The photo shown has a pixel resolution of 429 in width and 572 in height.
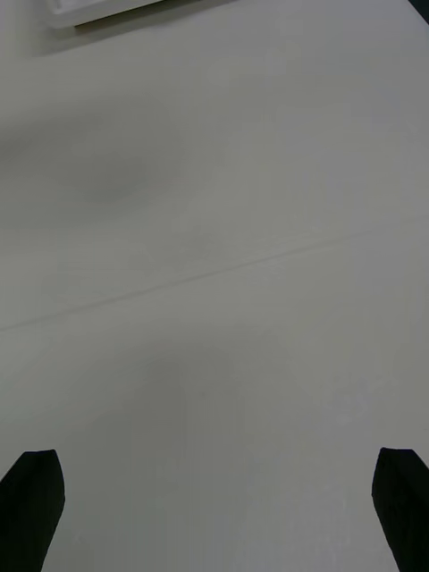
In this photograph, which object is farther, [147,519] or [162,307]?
[162,307]

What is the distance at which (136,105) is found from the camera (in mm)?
474

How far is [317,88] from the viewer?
17.61 inches

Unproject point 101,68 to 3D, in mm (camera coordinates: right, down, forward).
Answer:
(-161, -325, 516)

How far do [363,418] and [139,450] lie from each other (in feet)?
0.622

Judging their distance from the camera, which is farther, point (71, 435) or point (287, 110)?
point (287, 110)

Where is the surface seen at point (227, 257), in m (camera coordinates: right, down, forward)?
(0.018, -0.030, 0.364)

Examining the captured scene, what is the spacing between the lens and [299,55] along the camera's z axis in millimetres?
476

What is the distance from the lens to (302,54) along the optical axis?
477mm

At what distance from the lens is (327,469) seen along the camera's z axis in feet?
0.909

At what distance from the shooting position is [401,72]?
0.441m

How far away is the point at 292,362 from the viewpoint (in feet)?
1.029

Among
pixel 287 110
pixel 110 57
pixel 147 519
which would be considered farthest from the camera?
pixel 110 57

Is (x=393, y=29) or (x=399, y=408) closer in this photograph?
(x=399, y=408)

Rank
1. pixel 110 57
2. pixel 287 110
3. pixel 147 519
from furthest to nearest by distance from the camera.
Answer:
pixel 110 57 → pixel 287 110 → pixel 147 519

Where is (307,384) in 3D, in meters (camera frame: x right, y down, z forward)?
(0.085, 0.085, 0.305)

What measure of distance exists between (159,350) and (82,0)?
55.2 cm

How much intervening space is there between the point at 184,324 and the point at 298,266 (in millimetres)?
127

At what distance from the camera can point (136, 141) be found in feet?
1.465

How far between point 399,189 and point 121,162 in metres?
0.323

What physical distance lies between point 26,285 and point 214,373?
226 mm

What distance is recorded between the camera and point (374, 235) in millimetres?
354

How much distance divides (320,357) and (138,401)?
0.168 m
